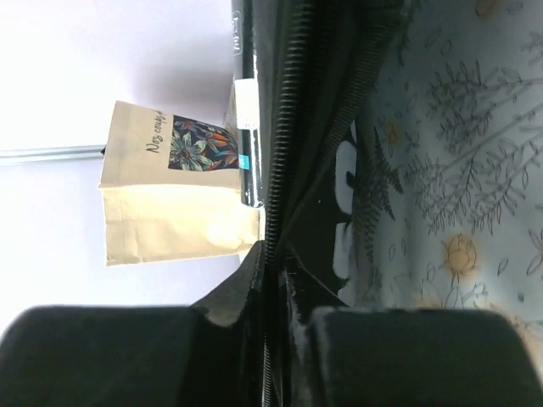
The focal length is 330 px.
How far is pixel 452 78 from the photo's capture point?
0.148m

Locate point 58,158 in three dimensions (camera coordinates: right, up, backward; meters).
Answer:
(-0.579, 0.129, -0.879)

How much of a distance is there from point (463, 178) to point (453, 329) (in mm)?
137

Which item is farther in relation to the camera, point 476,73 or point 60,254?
point 60,254

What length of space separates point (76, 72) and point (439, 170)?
668 millimetres

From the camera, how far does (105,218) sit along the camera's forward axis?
54.7cm

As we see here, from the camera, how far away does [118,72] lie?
2.050 ft

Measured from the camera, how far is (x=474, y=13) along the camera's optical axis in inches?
5.27

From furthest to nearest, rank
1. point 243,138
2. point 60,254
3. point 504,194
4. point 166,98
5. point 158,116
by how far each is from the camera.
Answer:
point 60,254 > point 166,98 > point 158,116 > point 243,138 > point 504,194

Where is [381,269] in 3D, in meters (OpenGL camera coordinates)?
(0.072, -0.042, -0.223)

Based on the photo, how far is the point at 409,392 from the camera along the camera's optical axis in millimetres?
29

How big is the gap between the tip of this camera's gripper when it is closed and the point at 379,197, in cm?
10.0

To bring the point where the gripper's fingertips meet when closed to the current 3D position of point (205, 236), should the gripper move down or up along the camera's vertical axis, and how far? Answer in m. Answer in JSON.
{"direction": "down", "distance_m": 0.034}

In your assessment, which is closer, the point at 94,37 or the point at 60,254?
the point at 94,37

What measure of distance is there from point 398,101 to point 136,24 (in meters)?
0.503

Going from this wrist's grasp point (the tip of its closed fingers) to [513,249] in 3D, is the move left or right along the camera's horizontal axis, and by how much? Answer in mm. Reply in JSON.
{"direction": "right", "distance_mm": 95}

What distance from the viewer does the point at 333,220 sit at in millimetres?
215

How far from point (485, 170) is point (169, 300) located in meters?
0.858

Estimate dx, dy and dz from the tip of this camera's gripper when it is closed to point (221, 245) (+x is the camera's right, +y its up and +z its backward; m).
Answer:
(-0.095, -0.050, -0.456)

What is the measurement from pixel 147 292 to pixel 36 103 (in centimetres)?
49.8

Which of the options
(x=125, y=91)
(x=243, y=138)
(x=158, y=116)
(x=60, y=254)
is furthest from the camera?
(x=60, y=254)

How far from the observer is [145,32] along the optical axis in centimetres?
54.6

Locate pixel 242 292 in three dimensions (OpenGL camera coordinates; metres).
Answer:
(-0.009, -0.023, -0.087)

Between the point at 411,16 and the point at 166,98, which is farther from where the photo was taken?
the point at 166,98

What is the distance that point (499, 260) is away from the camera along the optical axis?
135 millimetres

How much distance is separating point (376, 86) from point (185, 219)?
442mm

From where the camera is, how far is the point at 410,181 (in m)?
0.185
